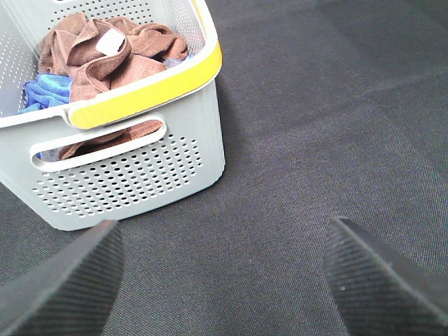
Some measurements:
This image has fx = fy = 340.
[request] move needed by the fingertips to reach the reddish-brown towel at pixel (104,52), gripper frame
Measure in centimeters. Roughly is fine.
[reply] 15 cm left, then 3 cm up, then 37 cm forward
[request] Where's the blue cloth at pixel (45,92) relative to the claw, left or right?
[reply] left
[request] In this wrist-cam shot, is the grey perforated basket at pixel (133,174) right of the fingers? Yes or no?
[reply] no
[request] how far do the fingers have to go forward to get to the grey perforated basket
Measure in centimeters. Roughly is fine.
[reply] 23 cm
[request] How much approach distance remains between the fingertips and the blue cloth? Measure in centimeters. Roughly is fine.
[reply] 38 cm
